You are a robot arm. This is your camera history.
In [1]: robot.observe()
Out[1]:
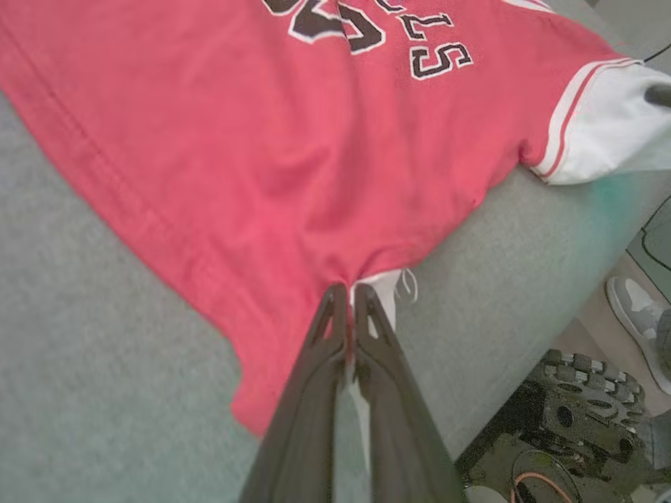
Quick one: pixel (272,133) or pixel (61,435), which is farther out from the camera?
Pixel (272,133).
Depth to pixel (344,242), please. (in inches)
5.9 inches.
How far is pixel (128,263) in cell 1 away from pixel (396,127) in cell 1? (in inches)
6.0 inches.
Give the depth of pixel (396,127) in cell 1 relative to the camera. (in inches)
7.8 inches.
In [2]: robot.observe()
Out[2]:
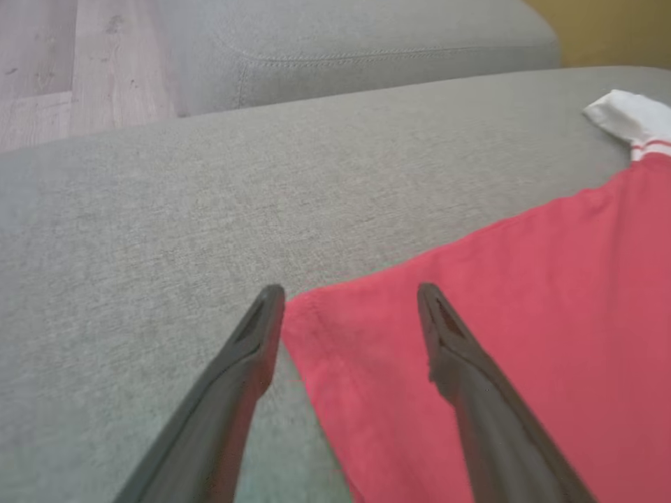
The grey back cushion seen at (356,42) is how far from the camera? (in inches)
16.0 inches.
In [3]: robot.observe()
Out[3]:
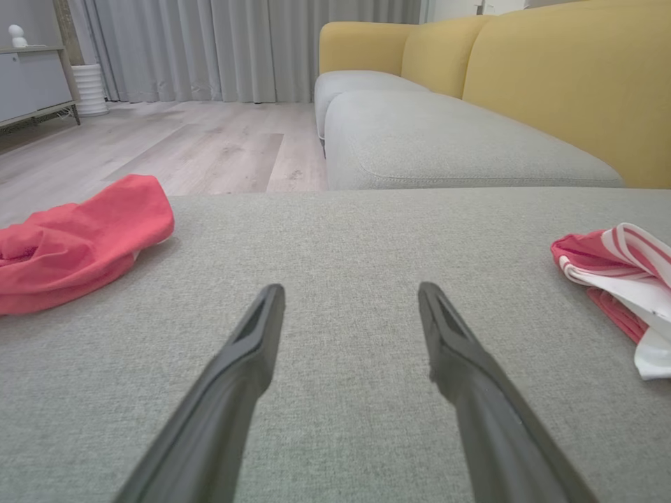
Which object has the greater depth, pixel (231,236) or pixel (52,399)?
Pixel (231,236).
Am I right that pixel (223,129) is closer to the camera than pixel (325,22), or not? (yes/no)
Yes.
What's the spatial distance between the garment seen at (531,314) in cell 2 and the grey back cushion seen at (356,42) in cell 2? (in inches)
15.0 inches.
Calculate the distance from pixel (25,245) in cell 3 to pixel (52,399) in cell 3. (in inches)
4.6 inches.
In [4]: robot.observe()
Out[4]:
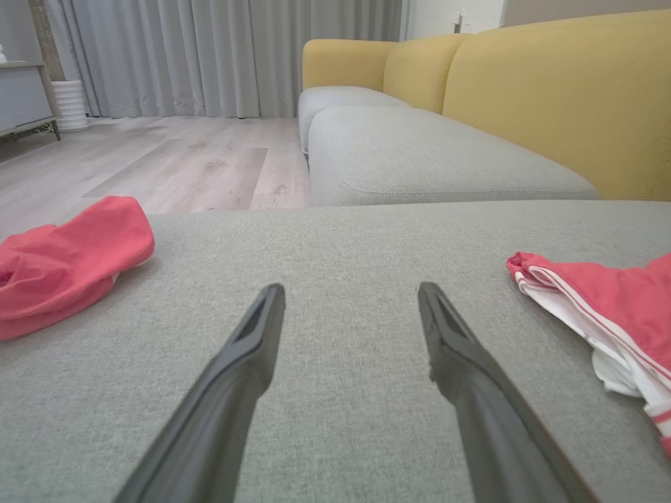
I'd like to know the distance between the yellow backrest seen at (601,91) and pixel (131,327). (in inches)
38.3 inches.
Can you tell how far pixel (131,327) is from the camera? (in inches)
8.9 inches.
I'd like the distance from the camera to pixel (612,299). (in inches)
8.4 inches.
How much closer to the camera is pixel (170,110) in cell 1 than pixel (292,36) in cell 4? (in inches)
124.1 inches.
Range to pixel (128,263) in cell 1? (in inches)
5.5 inches.
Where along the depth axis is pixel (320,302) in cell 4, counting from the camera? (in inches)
9.7 inches.
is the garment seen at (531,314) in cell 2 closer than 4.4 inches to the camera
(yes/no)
No.
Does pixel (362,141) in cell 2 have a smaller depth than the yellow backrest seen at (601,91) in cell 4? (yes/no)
Yes.
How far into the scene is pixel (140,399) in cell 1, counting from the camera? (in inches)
4.9 inches.
